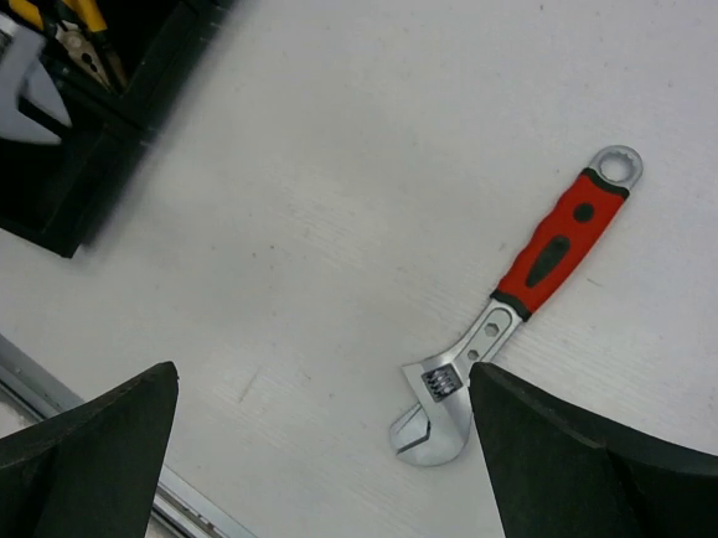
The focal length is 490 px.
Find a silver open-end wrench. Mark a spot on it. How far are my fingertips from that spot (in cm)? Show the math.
Where the fingertips would meet: at (320, 377), depth ≈ 14.9 cm
Silver open-end wrench: at (429, 434), depth ≈ 31.6 cm
Ahead = object depth - fingertip depth = 31.6 - 14.9 = 16.7 cm
Right of the fingertips ≈ 6.8 cm
Down from the fingertips ≈ 6.3 cm
Straight-line distance = sqrt(ahead^2 + right^2 + down^2) = sqrt(16.7^2 + 6.8^2 + 6.3^2) = 19.1 cm
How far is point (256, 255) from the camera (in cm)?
37.8
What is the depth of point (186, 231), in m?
0.397
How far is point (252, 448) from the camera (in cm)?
35.5
